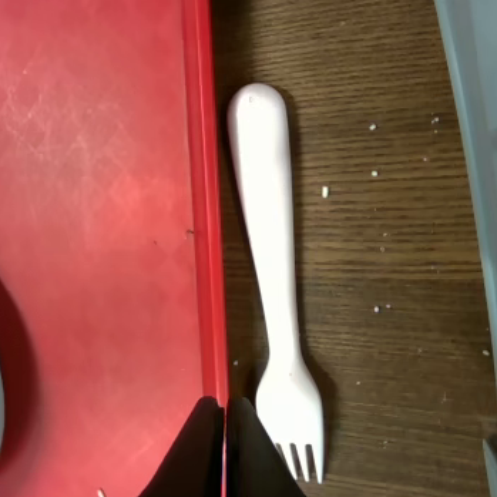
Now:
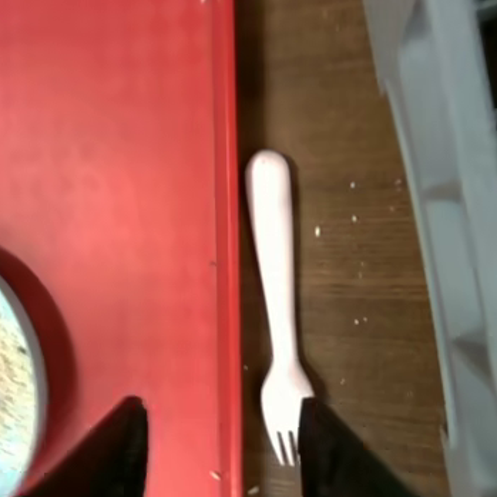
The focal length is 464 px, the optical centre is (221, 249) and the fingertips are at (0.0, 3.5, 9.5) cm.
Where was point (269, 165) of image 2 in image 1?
[260, 104]
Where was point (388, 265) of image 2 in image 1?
[419, 235]
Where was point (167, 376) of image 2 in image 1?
[142, 374]
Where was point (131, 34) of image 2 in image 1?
out of view
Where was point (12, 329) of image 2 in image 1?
out of view
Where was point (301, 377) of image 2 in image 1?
[305, 376]
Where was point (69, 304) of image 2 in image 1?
[21, 289]
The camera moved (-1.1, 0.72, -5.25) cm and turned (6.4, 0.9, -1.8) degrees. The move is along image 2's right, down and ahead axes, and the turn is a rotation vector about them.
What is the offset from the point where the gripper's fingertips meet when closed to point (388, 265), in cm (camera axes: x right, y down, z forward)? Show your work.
In image 1: (419, 235)
Lens distortion: small
With the camera's turn undone = (419, 235) rotated by (-6.4, -0.9, 1.8) degrees = (411, 293)
Shift in y = 293 - 265 = 28 px
Pixels from centre = 293 - 249 = 44 px
Depth = (focal length × move down - pixels from centre × move ahead) / shift = (464 × 0.72 - 44 × (-5.25)) / 28 = (334.08 - (-231)) / 28 = 565.08 / 28 = 20.2 cm
Right of the camera = (x - centre x) × depth / focal length = (388 - 221) × 20.2 / 464 = 7.3 cm
Down from the camera = (y - centre y) × depth / focal length = (265 - 249) × 20.2 / 464 = 0.7 cm
Offset = (right, down, depth) - fingertips = (7.3, 0.7, 20.2) - (0.0, 3.5, 9.5) = (7.3, -2.8, 10.7) cm
Between the fingers? no
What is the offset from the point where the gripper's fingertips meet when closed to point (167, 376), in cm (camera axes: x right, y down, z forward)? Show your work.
In image 1: (142, 374)
Lens distortion: small
With the camera's turn undone = (142, 374) rotated by (-6.4, -0.9, 1.8) degrees = (126, 429)
Shift in y = 429 - 376 = 53 px
Pixels from centre = 429 - 249 = 180 px
Depth = (focal length × move down - pixels from centre × move ahead) / shift = (464 × 0.72 - 180 × (-5.25)) / 53 = (334.08 - (-945)) / 53 = 1279.08 / 53 = 24.1 cm
Right of the camera = (x - centre x) × depth / focal length = (167 - 221) × 24.1 / 464 = -2.8 cm
Down from the camera = (y - centre y) × depth / focal length = (376 - 249) × 24.1 / 464 = 6.6 cm
Offset = (right, down, depth) - fingertips = (-2.8, 6.6, 24.1) - (0.0, 3.5, 9.5) = (-2.8, 3.1, 14.6) cm
Between the fingers? no
